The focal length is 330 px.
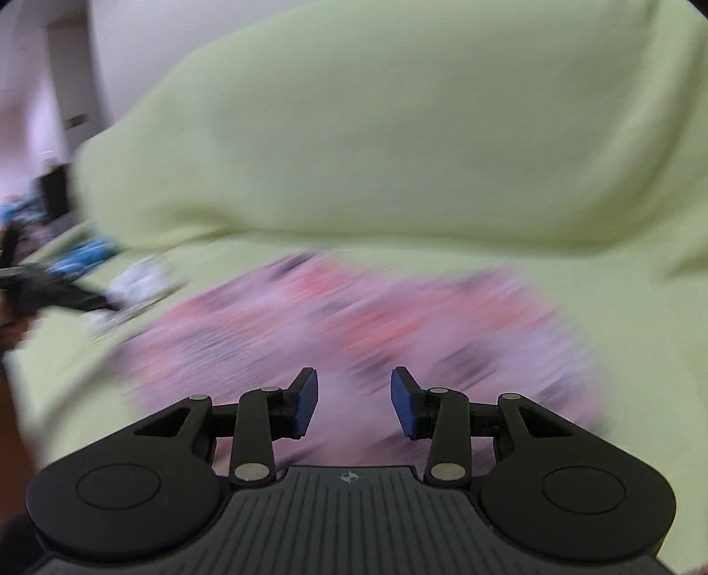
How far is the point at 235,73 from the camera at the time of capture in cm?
44.7

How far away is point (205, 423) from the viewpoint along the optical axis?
77 mm

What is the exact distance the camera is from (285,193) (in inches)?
21.48

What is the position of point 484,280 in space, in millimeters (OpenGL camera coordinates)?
(146, 21, -335)

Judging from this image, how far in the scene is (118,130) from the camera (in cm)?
67.0

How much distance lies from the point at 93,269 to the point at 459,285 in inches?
44.64

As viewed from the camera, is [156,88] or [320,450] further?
[156,88]

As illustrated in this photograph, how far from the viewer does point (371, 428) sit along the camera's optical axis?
0.733ft

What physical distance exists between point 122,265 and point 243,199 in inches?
20.76

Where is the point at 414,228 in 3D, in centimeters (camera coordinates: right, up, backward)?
(9.8, 10.6, -47.6)

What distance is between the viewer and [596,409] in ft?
0.615

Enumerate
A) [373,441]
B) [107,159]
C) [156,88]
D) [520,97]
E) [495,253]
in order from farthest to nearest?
1. [107,159]
2. [156,88]
3. [495,253]
4. [520,97]
5. [373,441]

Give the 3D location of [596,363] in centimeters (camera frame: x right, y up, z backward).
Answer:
(21.5, -5.5, -22.3)

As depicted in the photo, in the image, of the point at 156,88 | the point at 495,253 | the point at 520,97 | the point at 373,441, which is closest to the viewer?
the point at 373,441

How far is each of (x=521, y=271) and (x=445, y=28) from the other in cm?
32.3

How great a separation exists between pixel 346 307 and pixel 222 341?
0.143 meters

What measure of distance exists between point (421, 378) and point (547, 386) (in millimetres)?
104

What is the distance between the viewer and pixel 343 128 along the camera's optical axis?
433mm

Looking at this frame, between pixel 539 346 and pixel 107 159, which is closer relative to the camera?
pixel 539 346

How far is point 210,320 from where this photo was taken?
1.251 ft

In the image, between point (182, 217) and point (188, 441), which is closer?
point (188, 441)

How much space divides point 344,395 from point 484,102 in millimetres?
374

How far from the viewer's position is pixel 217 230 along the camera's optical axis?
2.308 feet
